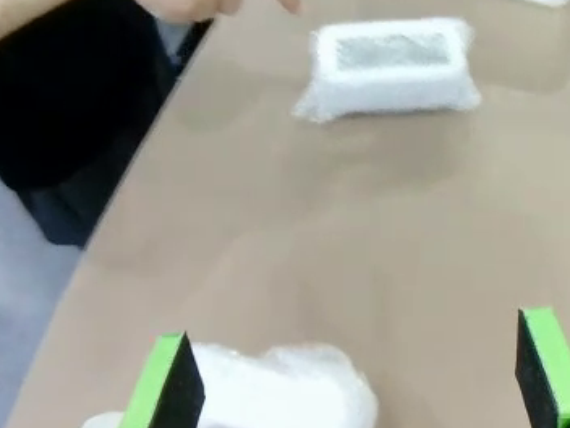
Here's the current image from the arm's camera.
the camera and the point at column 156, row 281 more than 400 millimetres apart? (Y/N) Y.
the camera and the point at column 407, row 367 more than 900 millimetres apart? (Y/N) N.
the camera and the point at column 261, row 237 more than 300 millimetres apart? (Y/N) Y.
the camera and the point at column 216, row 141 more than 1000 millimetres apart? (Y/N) N.
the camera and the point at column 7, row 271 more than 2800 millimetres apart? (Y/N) N.
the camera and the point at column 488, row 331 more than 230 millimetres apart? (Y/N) Y.
